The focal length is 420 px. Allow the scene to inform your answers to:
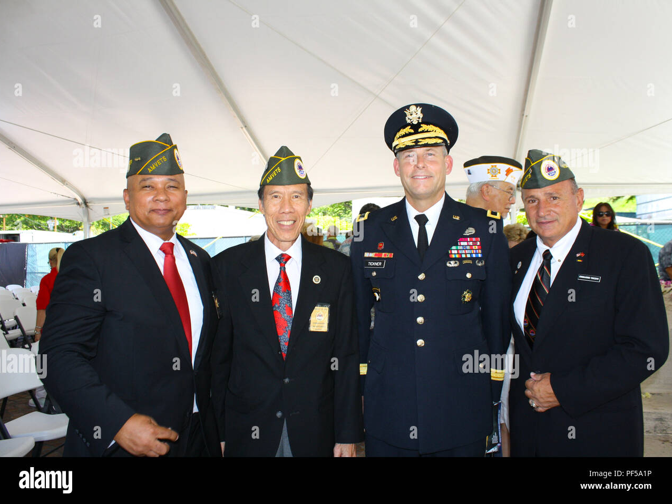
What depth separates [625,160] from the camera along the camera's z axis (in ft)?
20.7

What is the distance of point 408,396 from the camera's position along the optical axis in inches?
66.3

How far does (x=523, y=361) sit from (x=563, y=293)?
0.35m

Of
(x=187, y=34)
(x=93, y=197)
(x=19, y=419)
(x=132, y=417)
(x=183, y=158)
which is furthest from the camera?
(x=93, y=197)

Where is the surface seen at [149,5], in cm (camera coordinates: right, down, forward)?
(-196, -258, 440)

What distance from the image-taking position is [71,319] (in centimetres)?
140

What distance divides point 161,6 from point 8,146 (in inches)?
175

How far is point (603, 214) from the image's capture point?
431 centimetres

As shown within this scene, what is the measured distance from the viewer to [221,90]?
5.65 m

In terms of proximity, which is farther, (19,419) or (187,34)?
(187,34)

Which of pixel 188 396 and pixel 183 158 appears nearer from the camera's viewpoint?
pixel 188 396

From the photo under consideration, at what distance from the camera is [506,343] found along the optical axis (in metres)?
1.85

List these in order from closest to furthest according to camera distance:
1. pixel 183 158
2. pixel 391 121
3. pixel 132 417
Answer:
pixel 132 417
pixel 391 121
pixel 183 158

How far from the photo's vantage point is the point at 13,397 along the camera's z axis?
559cm

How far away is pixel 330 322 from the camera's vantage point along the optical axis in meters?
1.75

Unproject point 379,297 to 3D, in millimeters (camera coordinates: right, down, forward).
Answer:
(189, 195, 1815)

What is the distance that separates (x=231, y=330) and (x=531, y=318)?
1.26 metres

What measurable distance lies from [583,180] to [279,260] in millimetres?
6987

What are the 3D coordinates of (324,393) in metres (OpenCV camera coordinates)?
(-0.05, 0.58, 1.72)

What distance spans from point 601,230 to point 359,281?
1062 mm

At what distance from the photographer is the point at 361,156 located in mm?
7216

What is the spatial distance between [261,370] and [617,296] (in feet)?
4.65

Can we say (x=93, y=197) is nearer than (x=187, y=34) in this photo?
No
